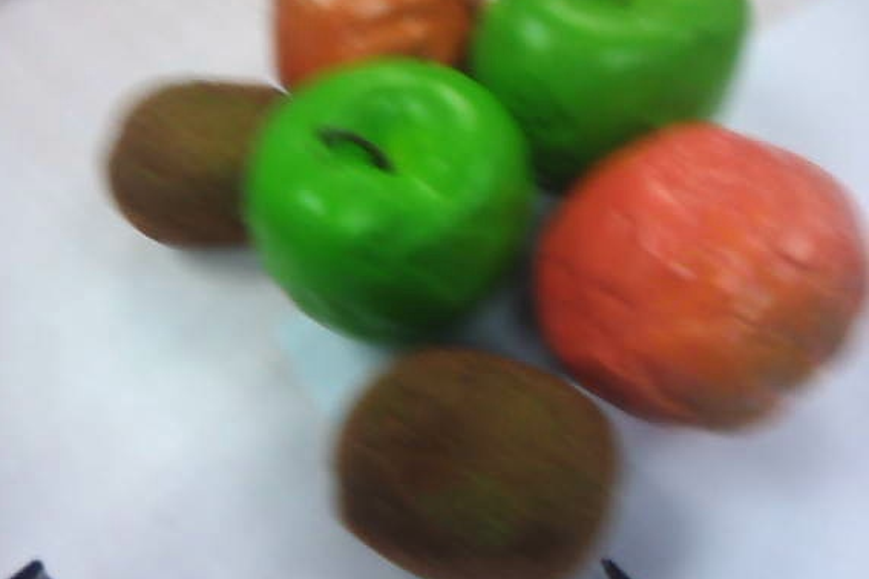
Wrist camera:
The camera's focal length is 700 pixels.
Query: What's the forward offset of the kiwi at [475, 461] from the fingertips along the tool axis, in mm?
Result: 49 mm
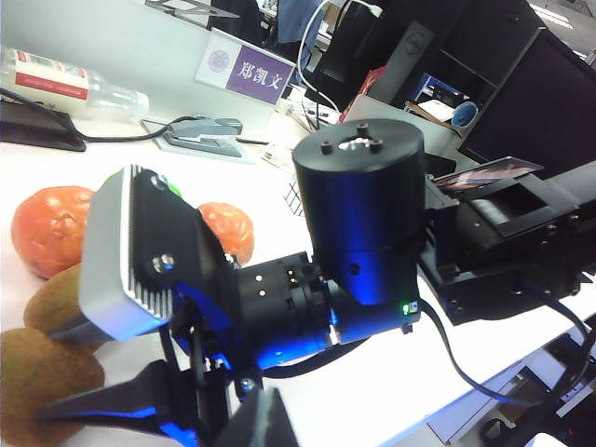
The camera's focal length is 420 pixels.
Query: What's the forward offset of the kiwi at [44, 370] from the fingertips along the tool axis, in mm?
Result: 86 mm
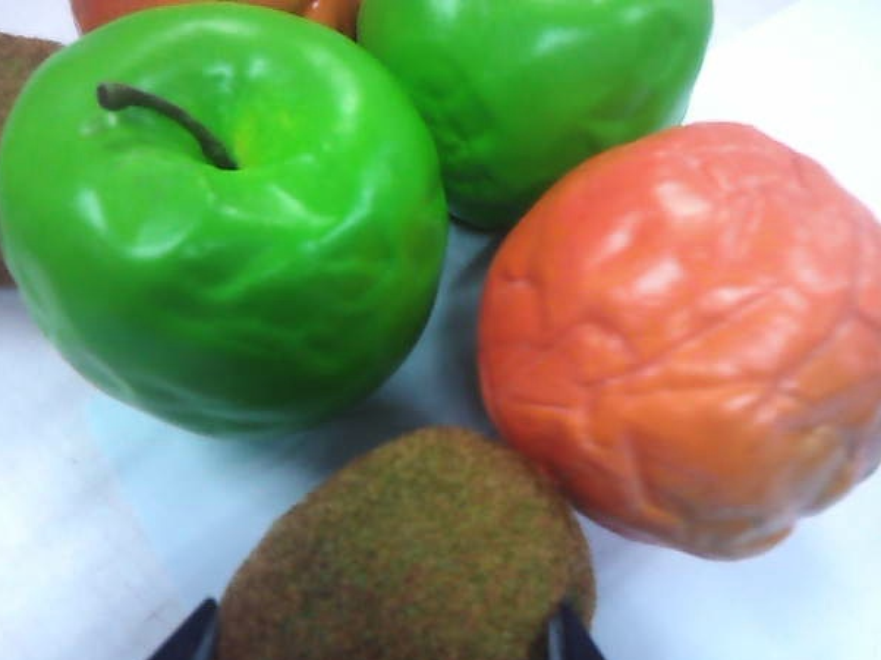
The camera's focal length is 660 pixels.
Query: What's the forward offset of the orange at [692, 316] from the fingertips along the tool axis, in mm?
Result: 21 mm
